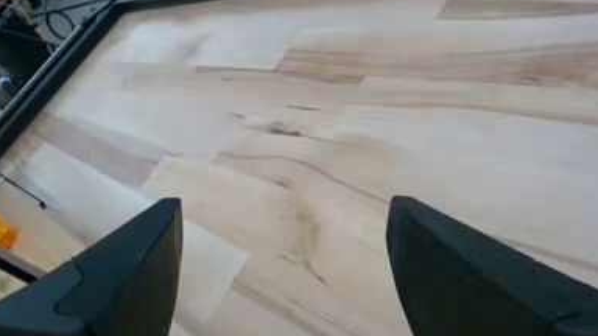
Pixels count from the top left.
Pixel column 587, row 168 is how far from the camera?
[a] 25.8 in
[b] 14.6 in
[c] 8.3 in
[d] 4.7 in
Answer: c
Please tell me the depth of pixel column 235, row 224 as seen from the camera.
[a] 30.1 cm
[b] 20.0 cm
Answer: a
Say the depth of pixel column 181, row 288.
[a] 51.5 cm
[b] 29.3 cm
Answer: b
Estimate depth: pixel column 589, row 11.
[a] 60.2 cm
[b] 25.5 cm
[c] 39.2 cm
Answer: b
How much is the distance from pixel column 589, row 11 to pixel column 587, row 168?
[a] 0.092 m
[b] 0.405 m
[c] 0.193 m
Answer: a
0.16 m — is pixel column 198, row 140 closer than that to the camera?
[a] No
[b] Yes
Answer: a
